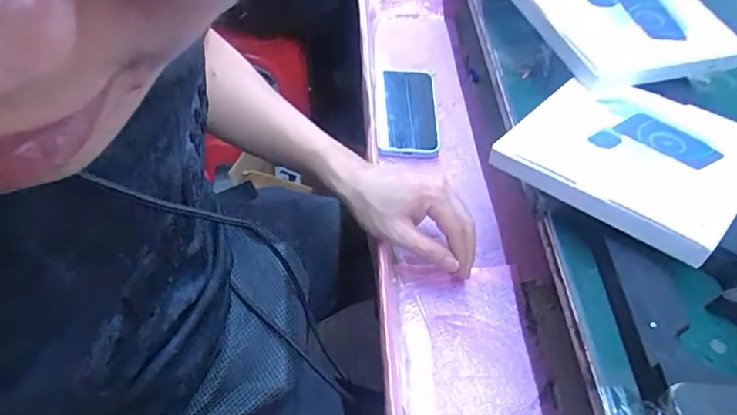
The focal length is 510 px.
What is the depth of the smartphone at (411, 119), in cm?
66.5
